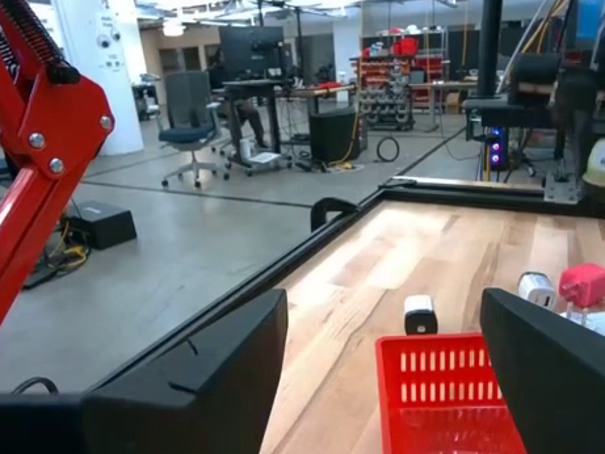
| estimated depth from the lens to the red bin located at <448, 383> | 0.30 m |
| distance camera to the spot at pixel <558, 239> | 0.57 m |
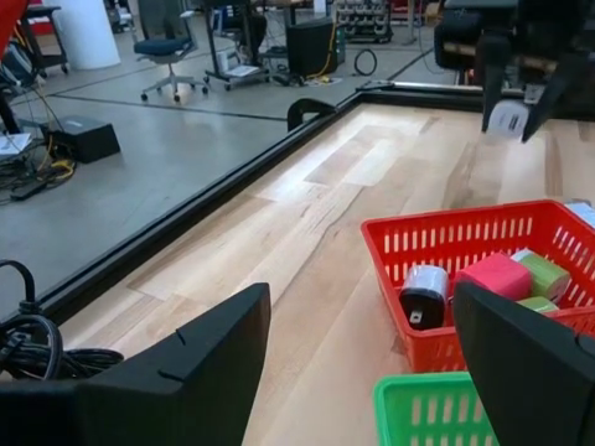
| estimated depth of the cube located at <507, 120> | 0.33 m |
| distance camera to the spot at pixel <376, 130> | 0.62 m |
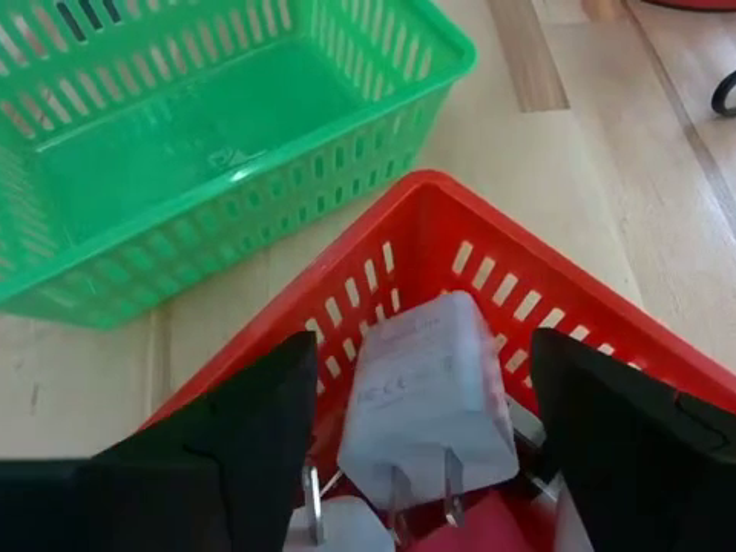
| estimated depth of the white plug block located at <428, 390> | 0.12 m |
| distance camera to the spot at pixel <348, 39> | 0.19 m |
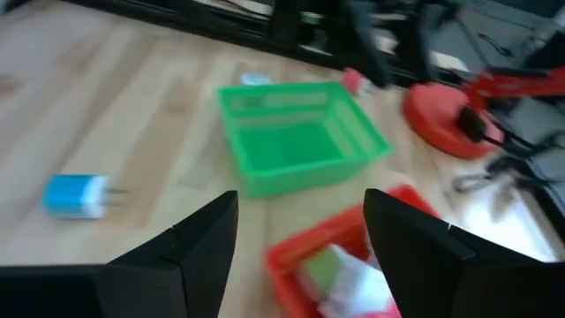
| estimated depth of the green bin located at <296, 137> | 0.34 m |
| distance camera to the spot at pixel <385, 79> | 0.26 m |
